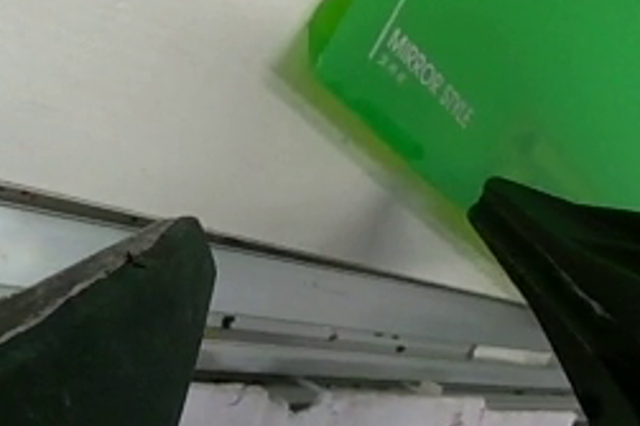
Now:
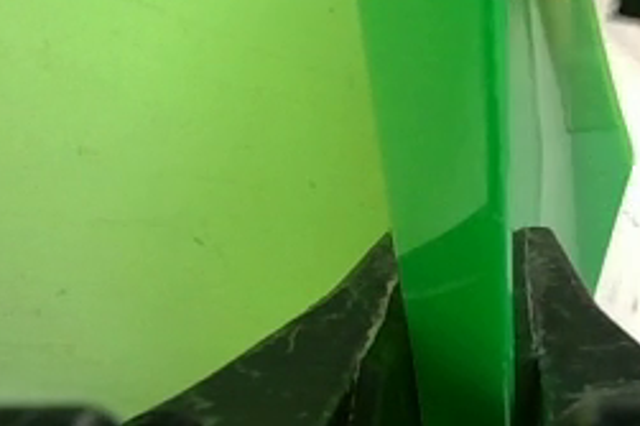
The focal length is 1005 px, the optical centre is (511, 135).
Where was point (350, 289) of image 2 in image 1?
on the gripper
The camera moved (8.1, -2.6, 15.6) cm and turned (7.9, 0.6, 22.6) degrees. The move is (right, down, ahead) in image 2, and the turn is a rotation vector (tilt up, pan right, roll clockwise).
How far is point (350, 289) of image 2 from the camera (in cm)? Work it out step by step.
Same point in image 1: it moves with the camera, so can't triangulate
Estimated depth ≈ 11.4 cm
